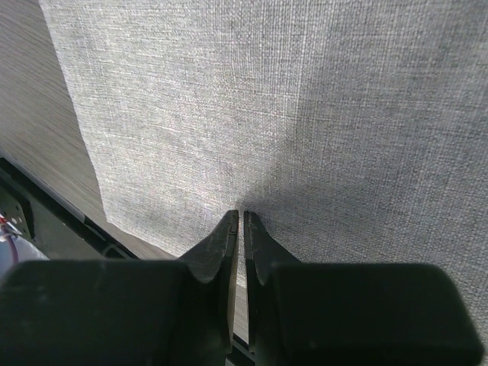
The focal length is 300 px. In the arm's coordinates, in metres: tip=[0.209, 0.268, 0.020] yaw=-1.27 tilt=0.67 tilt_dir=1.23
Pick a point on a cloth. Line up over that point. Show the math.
Cloth: at (331, 117)
Spot straight below the gripper: (243, 215)
Offset right in the image: about 0.037 m
Offset up in the image: about 0.056 m
Image right, in the arm's axes = (cos(yaw), sin(yaw)) = (cos(-1.27), sin(-1.27)) = (0.296, -0.955)
Image up, in the arm's axes = (-sin(yaw), cos(yaw)) = (0.955, 0.296)
Move = offset right * image right + offset up * image up = 0.037 * (0.296, -0.955) + 0.056 * (0.955, 0.296) = (0.064, -0.019) m
New position = tip + move = (0.209, 0.268) + (0.064, -0.019) = (0.273, 0.249) m
Distance to move = sqrt(0.064^2 + (-0.019)^2) = 0.067 m
Lined up to begin with (within 0.02 m)? 0.067 >= 0.02, so no
